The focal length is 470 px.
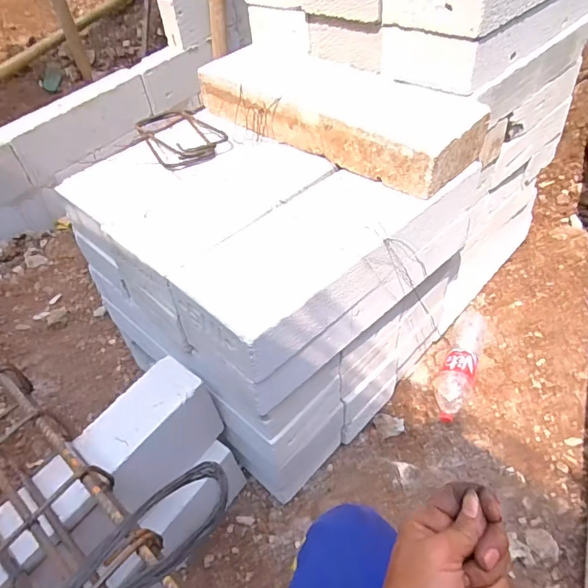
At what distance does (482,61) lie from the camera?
0.811m

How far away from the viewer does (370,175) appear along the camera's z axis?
2.797 ft

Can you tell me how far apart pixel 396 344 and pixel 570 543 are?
0.542m

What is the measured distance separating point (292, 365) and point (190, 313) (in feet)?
0.586

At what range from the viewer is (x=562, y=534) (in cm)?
99.9

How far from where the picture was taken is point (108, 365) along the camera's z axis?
1373 mm

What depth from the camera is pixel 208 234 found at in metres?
0.797

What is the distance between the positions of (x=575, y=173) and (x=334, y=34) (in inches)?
52.69

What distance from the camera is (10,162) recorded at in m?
1.591

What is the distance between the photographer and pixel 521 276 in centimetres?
147.2

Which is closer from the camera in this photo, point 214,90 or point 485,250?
point 214,90

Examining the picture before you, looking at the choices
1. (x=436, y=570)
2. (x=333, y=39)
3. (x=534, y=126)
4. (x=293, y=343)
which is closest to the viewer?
(x=436, y=570)

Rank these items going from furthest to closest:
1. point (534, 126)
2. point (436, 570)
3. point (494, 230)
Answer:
point (494, 230) > point (534, 126) > point (436, 570)

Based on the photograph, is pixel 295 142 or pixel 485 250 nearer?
pixel 295 142

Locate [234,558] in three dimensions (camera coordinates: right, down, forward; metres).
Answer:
(-0.128, 0.563, 1.003)

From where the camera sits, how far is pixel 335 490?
1.078 m

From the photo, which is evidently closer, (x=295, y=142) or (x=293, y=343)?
(x=293, y=343)

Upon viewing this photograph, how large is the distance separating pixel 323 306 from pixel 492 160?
596mm

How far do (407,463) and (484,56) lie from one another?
0.852m

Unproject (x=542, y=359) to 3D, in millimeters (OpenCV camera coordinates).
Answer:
(673, 176, 1273)

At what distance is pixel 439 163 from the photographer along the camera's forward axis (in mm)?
763

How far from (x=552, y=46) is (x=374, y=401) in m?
0.864

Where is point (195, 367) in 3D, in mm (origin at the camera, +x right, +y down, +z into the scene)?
(-188, 139, 895)
